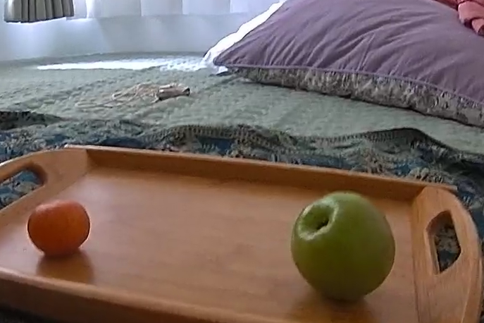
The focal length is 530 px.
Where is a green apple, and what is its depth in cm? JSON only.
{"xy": [341, 238], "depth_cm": 26.4}
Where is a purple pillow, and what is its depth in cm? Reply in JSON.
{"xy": [356, 40], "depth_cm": 94.0}
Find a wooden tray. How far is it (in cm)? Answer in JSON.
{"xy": [184, 260], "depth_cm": 33.3}
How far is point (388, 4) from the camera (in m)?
0.969
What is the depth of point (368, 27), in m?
0.941
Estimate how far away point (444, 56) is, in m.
0.845
